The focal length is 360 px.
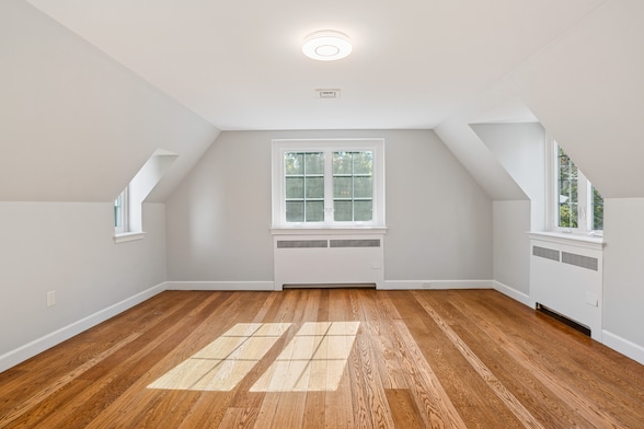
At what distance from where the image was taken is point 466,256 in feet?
16.9

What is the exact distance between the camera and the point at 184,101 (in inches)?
146

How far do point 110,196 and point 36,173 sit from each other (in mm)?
1076

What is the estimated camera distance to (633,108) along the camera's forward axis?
7.26ft

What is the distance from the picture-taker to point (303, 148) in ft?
17.4

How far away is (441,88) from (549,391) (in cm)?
255

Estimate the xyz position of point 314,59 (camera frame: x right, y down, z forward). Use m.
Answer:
(-0.05, -1.15, 2.68)

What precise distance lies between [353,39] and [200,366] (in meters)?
2.58

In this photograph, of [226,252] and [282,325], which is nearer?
[282,325]

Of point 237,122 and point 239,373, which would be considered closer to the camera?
point 239,373

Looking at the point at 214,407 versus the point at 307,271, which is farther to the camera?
the point at 307,271

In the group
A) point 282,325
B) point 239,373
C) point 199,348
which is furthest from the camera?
point 282,325

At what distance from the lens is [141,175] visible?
468 cm

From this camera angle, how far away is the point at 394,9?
201cm

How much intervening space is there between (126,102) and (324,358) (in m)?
2.67

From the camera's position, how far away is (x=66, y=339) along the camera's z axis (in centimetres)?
329

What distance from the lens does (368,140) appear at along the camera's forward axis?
5.23 metres

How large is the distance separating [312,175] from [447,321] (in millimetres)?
2712

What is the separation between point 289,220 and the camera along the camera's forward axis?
535cm

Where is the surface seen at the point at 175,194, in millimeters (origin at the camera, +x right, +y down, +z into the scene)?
(-2081, -290, 5200)

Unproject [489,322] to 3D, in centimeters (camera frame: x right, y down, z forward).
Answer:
(170, 109, 367)

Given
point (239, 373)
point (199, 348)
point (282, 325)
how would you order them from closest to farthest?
point (239, 373), point (199, 348), point (282, 325)

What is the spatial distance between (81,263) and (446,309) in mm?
3829
